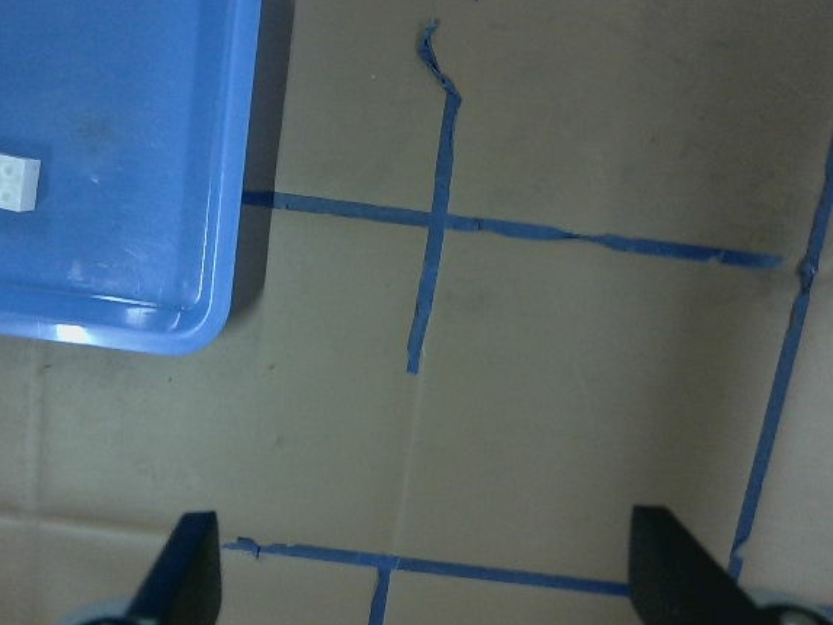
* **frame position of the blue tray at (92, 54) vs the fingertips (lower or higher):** Higher.
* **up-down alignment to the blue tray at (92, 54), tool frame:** Up: 17.2 cm.
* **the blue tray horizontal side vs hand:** Left.
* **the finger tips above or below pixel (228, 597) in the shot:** Above.
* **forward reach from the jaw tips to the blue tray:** 26.5 cm.
